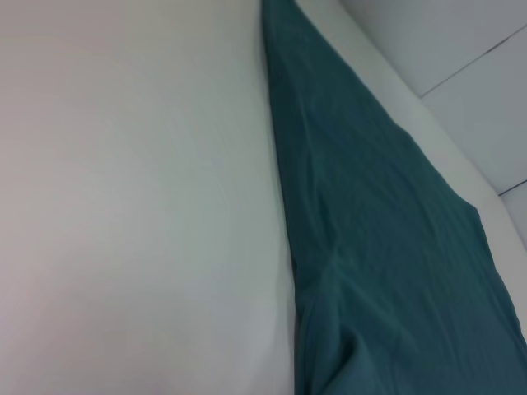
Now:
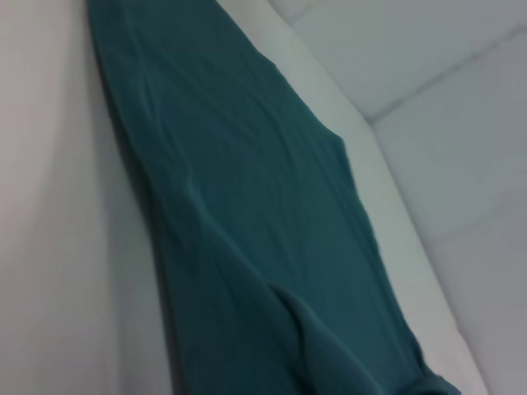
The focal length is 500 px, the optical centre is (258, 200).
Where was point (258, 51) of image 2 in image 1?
[394, 123]
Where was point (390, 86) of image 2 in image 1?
[525, 158]
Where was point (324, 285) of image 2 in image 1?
[467, 353]
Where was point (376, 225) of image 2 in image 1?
[514, 300]
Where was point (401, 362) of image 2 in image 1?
out of view
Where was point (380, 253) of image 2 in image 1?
[520, 330]
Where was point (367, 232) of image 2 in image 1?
[506, 305]
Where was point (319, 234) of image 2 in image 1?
[459, 302]
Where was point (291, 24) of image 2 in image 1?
[422, 97]
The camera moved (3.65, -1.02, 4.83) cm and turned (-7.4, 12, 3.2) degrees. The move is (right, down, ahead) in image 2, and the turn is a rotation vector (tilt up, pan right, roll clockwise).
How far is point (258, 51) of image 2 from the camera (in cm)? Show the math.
Match in image 1: (394, 123)
Lens distortion: small
Without the rotation = (394, 123) rotated by (7.4, -12, -3.2) degrees = (282, 54)
Disparity in x = 282 − 258 = 24 px
Pixels from centre = 282 − 258 = 24 px
Depth = (focal length × move right − pixels from centre × move ahead) / disparity = (500 × 3.65 − 24 × 4.83) / 24 = (1825 − 115.92) / 24 = 1709.08 / 24 = 71.2 cm
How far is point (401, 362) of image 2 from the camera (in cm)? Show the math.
Match in image 1: out of view, so can't triangulate
Estimated depth ≈ 54.9 cm
